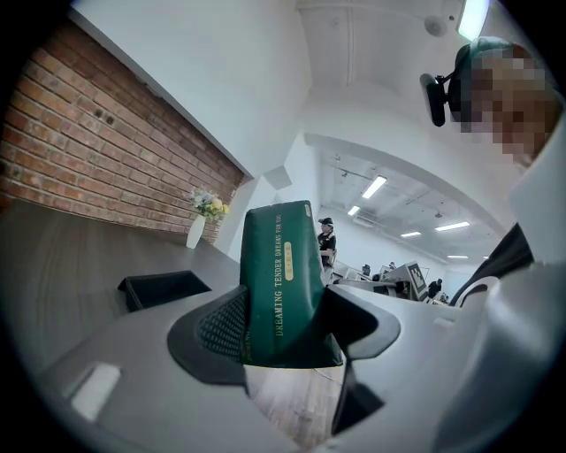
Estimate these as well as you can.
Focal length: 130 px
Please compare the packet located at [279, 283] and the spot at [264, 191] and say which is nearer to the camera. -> the packet located at [279, 283]
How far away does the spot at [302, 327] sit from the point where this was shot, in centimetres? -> about 8.4cm
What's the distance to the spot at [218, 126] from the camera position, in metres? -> about 0.657m
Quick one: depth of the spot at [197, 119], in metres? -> about 0.520m
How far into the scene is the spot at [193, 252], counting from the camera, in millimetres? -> about 684mm
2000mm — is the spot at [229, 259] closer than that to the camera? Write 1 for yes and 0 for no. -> 1
